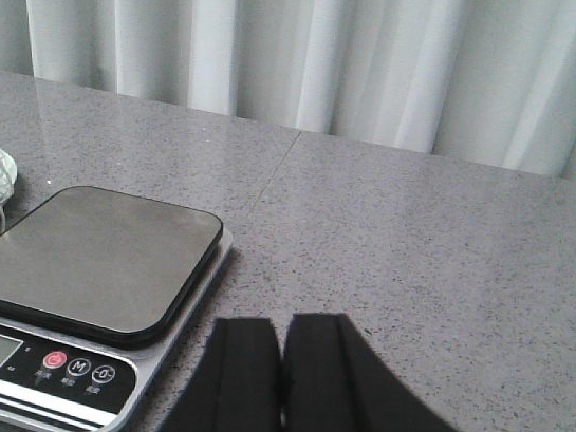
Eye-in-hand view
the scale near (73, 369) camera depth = 28.0 cm
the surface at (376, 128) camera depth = 69.4 cm
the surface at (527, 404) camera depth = 33.0 cm
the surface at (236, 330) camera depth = 11.5 cm
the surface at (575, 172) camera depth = 66.7 cm
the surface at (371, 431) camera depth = 8.0 cm
